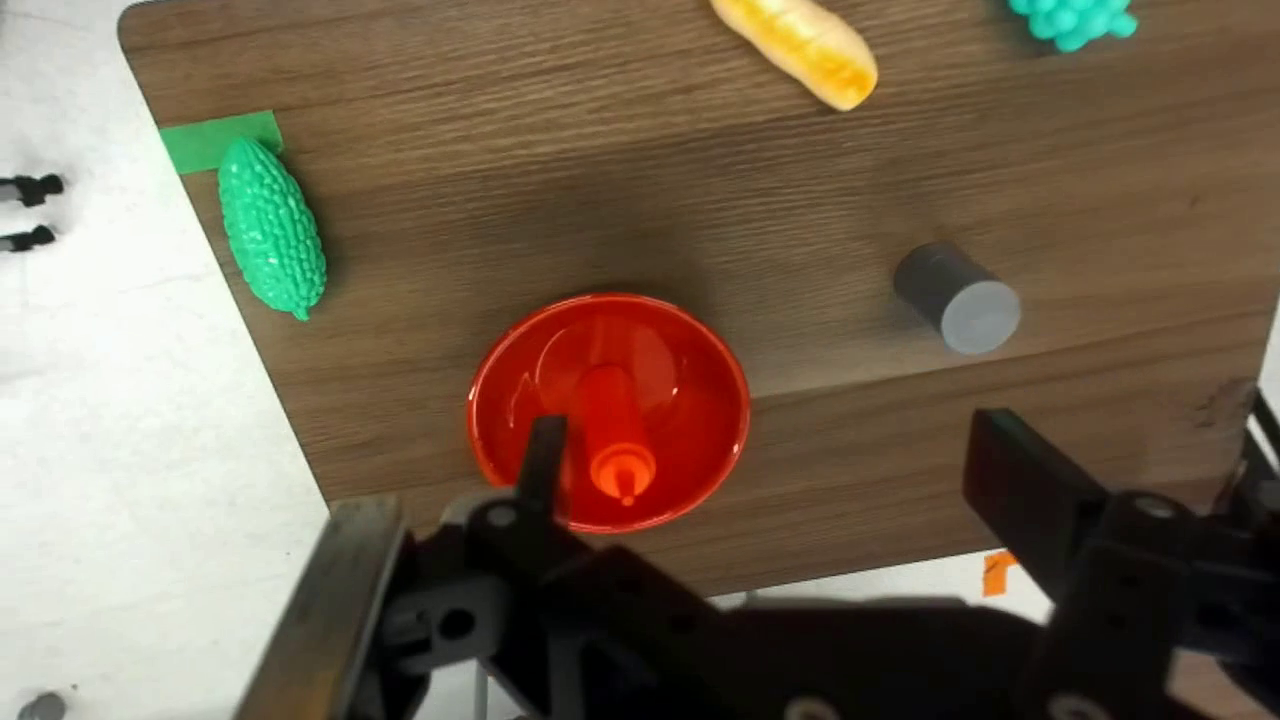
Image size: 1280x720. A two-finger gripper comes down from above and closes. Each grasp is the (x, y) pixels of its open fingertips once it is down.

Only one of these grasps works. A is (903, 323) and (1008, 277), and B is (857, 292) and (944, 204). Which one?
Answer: A

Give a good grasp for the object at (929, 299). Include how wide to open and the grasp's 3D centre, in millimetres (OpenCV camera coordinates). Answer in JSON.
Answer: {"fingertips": [[911, 336], [996, 252]], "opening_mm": 63, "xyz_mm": [173, -37, 408]}

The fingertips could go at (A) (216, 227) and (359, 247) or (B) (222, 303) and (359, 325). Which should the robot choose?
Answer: A

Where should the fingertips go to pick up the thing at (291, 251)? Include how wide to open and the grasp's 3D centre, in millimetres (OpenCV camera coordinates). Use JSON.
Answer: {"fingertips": [[212, 235], [359, 214]], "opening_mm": 79, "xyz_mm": [-187, -73, 387]}

